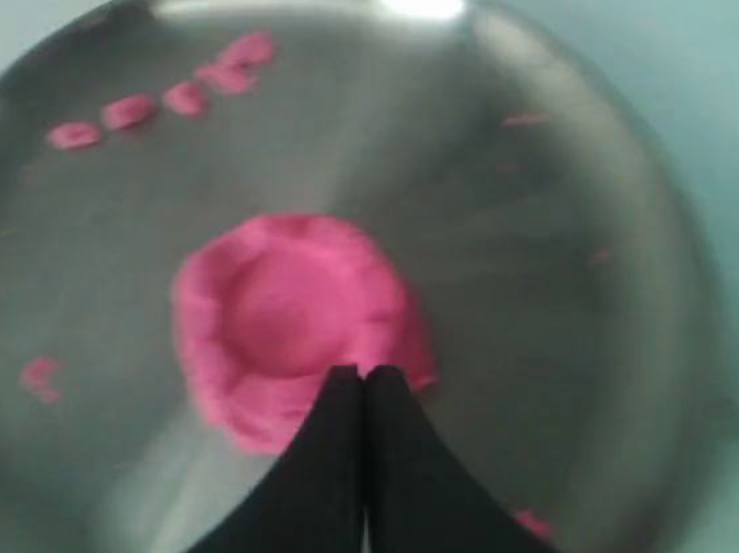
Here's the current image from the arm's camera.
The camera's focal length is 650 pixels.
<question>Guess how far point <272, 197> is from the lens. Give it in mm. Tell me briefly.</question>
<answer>The camera sees point <272, 197> at a depth of 221 mm.</answer>
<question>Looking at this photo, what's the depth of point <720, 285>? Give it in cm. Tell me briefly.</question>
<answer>Point <720, 285> is at a depth of 19.6 cm.</answer>
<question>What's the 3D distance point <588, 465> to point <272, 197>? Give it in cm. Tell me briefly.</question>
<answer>Measured in 3D, the distance from point <588, 465> to point <272, 197> is 12.6 cm.</answer>
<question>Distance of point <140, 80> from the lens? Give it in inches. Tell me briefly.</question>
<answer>The estimated depth of point <140, 80> from the camera is 9.6 in.</answer>
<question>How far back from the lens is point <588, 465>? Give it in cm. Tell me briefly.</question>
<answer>The camera sees point <588, 465> at a depth of 17.9 cm.</answer>
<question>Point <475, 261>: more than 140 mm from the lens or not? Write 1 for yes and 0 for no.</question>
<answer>1</answer>
